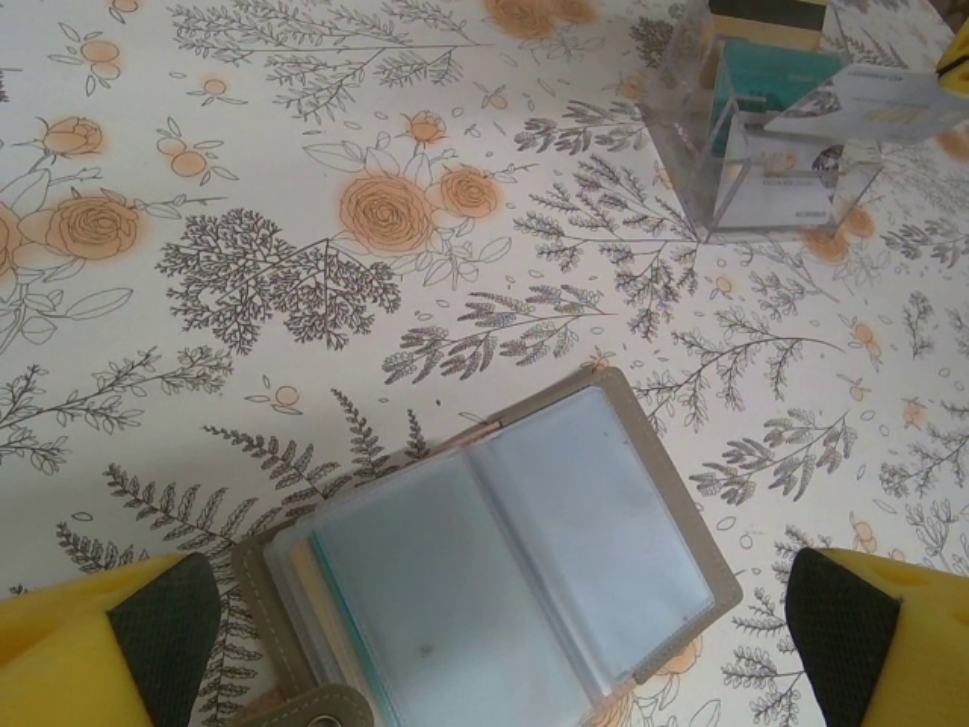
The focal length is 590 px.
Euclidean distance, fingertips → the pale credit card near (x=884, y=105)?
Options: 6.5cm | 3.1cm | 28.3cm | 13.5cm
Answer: 28.3cm
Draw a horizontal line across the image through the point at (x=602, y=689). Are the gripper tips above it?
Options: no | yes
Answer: yes
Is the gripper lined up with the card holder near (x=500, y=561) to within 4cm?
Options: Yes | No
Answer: No
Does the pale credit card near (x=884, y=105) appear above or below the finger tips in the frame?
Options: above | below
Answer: above
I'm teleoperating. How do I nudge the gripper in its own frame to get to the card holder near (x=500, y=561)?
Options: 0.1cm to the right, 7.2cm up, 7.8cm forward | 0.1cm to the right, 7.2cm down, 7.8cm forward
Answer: 0.1cm to the right, 7.2cm down, 7.8cm forward
